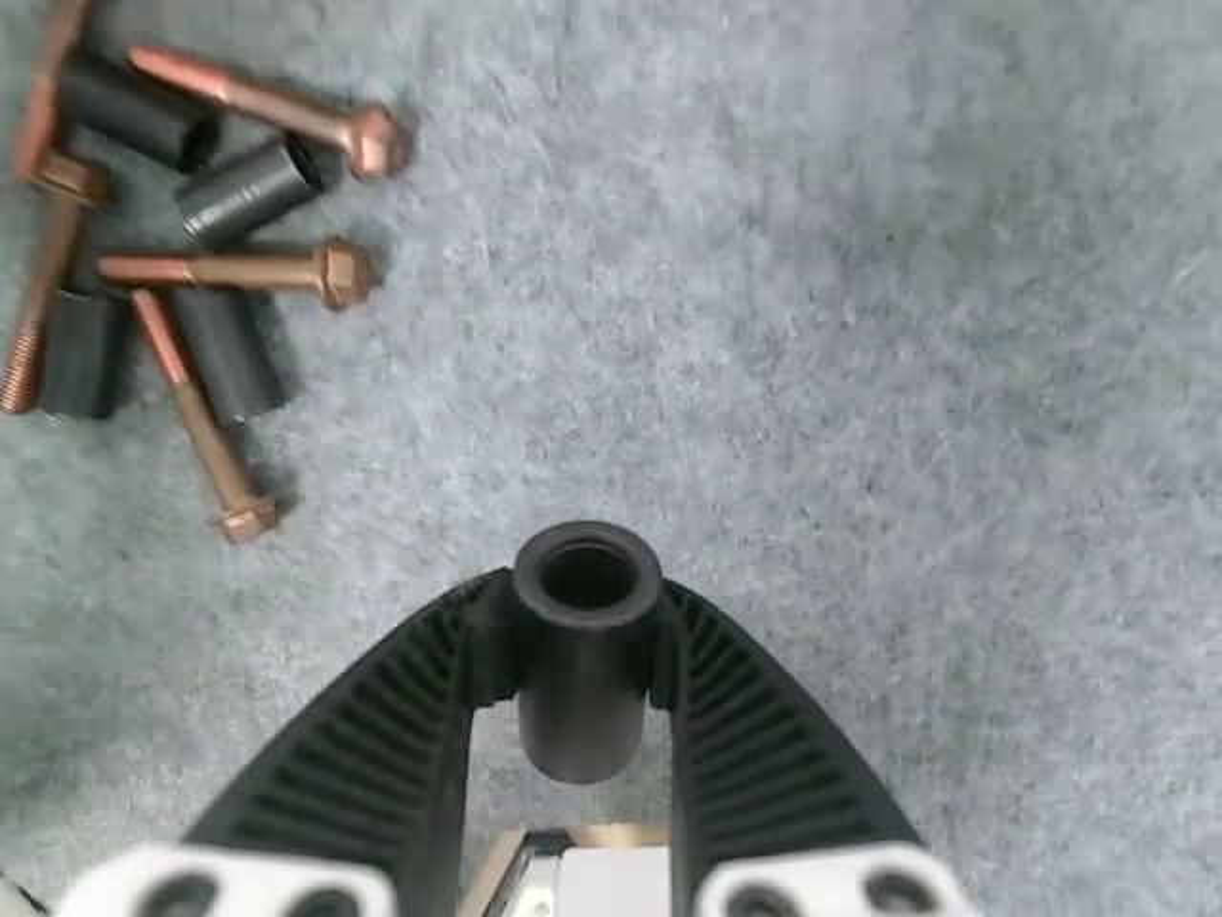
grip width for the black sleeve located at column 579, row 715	0.7 inches
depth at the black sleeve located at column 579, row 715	4.9 inches
